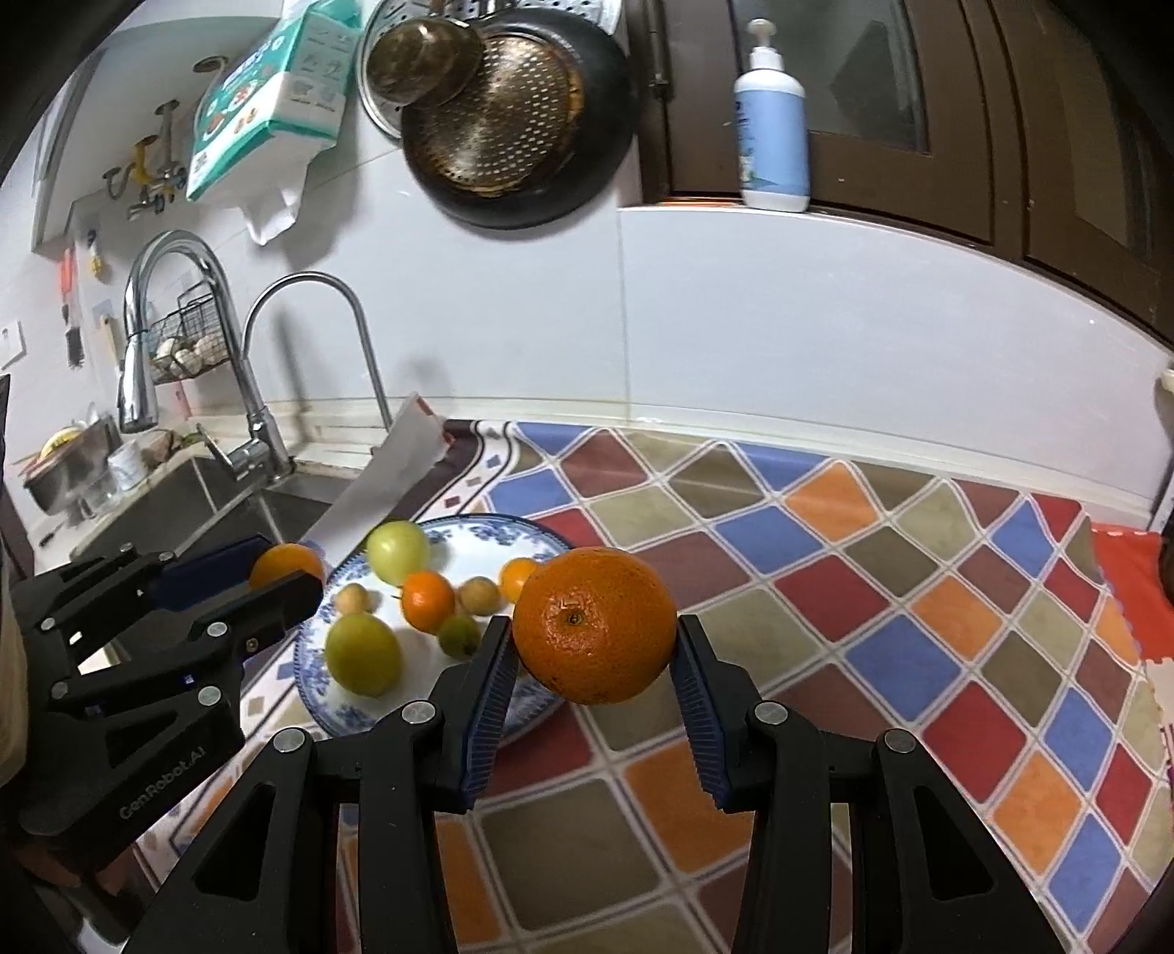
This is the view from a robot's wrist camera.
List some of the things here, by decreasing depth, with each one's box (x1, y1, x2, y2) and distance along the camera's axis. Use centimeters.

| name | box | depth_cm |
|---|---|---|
| blue and white plate | [294, 514, 571, 740] | 35.4 |
| small brown fruit | [458, 576, 502, 616] | 29.0 |
| small brown fruit | [333, 583, 371, 616] | 28.8 |
| small green fruit | [436, 614, 481, 659] | 25.9 |

